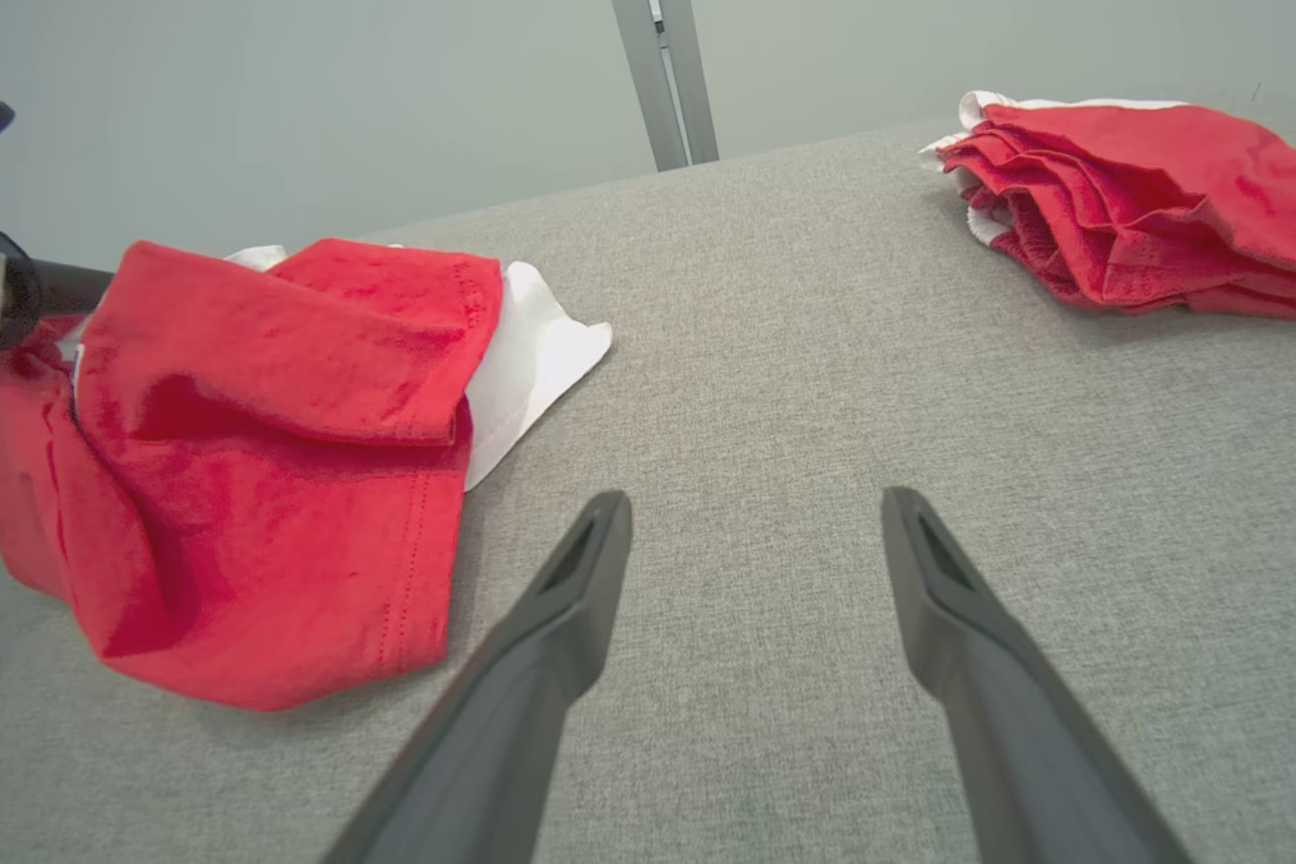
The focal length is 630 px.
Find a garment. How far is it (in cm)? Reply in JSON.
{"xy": [261, 447], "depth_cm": 22.3}
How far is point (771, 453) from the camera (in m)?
0.227
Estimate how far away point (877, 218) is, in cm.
32.6
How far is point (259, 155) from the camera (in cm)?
70.5
